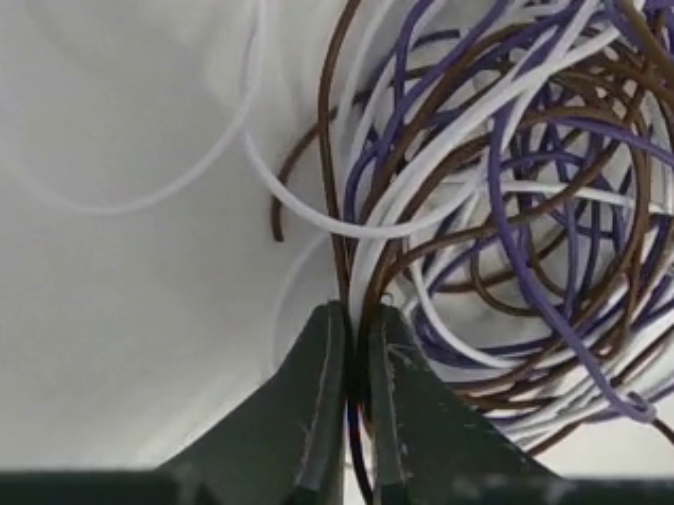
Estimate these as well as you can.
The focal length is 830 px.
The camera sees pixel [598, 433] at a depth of 21cm.
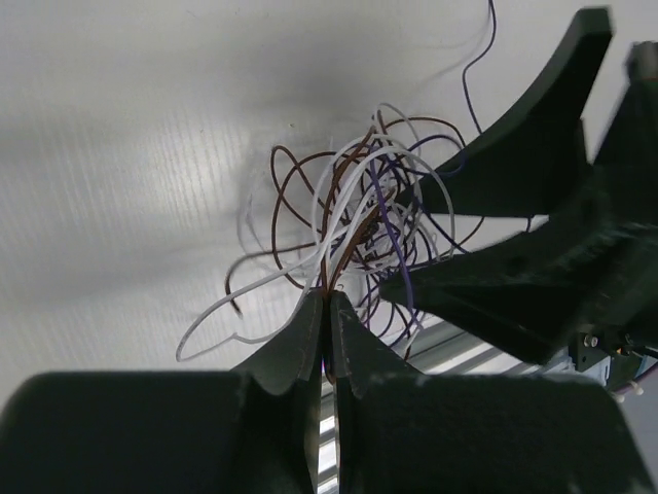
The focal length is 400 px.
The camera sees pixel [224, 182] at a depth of 22cm.
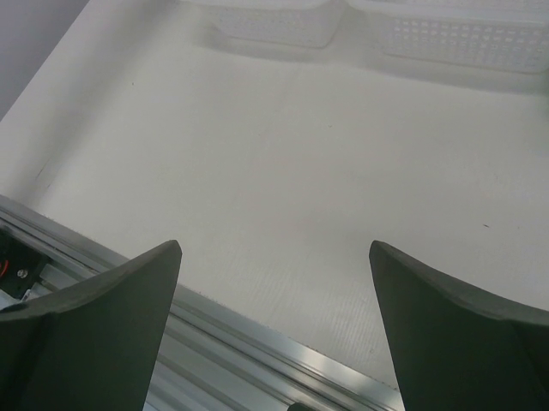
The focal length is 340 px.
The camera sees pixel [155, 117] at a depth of 56cm.
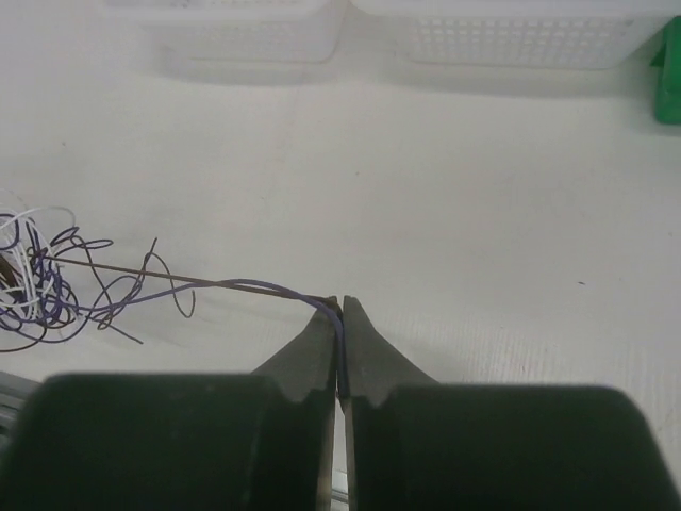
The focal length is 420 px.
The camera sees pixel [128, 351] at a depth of 42cm.
